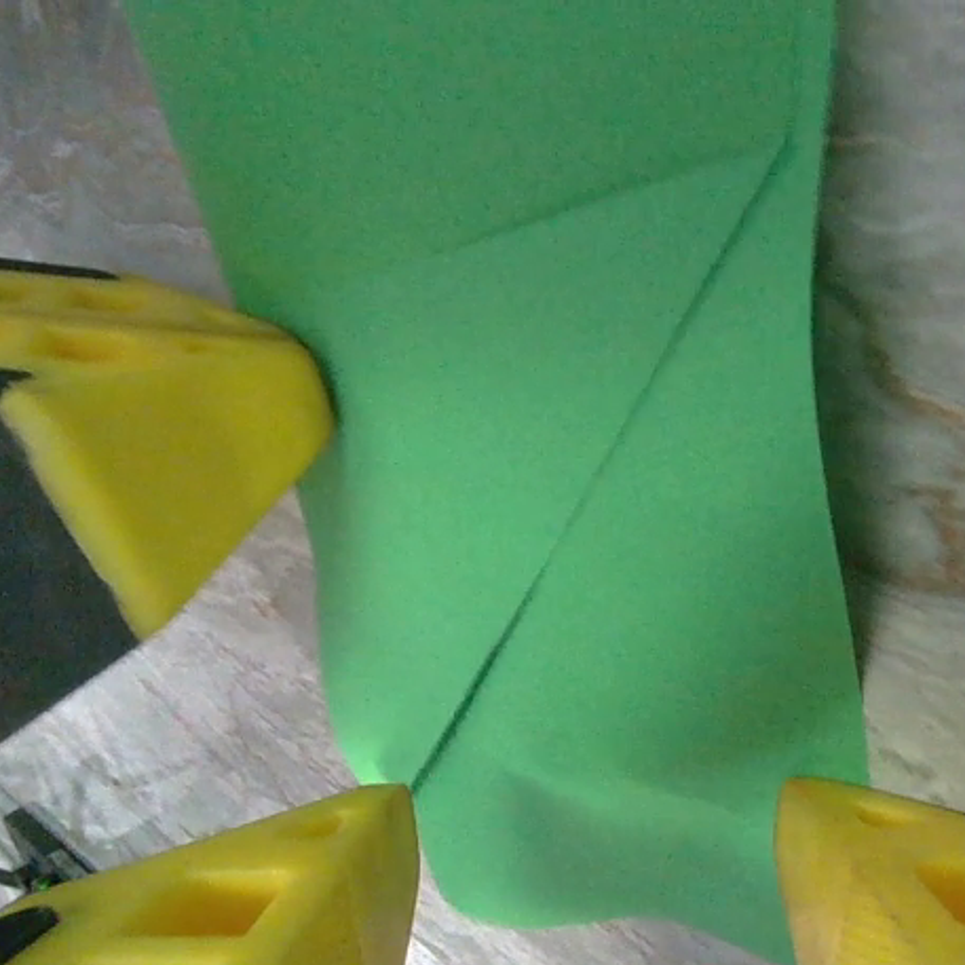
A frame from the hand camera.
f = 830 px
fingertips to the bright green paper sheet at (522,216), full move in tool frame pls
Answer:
left by 0.008 metres, up by 0.063 metres and forward by 0.021 metres
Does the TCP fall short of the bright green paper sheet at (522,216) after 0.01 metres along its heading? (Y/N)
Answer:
Y
